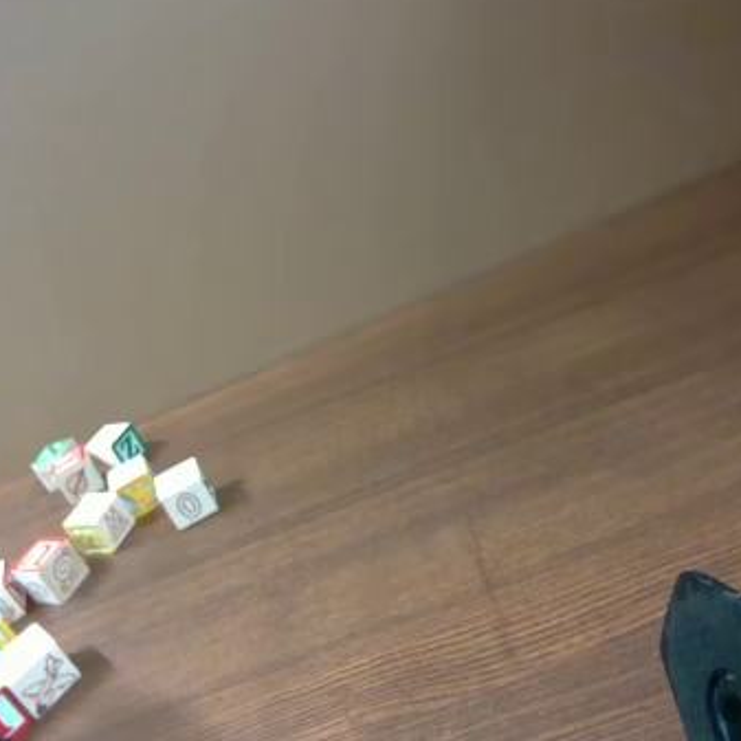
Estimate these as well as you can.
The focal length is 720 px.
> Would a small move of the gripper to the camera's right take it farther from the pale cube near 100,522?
yes
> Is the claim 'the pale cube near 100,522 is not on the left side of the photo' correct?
no
